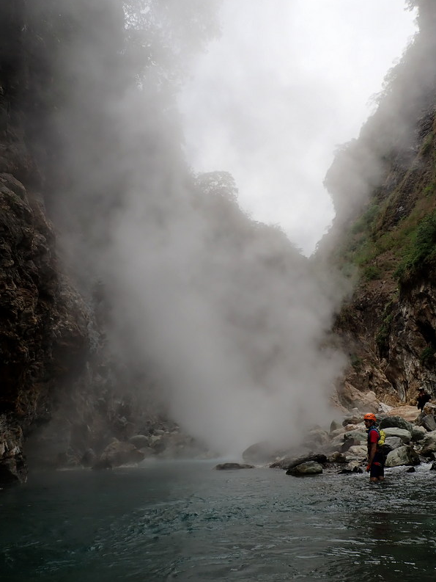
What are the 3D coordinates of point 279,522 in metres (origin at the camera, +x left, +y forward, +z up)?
(-0.75, 5.32, -2.81)

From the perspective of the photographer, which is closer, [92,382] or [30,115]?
[30,115]

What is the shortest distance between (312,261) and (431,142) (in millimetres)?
15268

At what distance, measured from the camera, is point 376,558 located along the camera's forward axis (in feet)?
11.9

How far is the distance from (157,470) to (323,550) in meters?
11.6

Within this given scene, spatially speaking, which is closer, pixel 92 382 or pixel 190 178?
pixel 92 382

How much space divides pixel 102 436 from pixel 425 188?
21.7 metres

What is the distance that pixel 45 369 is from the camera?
14.6m

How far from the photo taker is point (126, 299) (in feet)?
85.3

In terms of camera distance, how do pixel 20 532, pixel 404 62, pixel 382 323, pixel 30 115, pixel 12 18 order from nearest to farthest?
pixel 20 532, pixel 12 18, pixel 30 115, pixel 382 323, pixel 404 62

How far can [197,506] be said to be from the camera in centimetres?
693

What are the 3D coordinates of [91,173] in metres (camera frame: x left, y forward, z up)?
(6.80, 23.35, 6.31)

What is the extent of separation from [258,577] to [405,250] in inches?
929

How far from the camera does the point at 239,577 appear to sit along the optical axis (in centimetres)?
347

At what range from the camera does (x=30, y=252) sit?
474 inches

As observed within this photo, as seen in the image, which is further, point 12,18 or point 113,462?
point 113,462

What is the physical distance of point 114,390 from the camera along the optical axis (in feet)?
72.5

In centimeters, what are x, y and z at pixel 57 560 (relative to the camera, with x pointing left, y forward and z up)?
(151, 421, -253)

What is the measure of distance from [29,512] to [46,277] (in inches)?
306

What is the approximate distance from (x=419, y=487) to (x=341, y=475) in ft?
8.11

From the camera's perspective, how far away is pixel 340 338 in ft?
91.2

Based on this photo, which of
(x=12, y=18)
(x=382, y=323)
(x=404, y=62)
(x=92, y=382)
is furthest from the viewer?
(x=404, y=62)

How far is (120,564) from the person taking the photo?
3.97 m
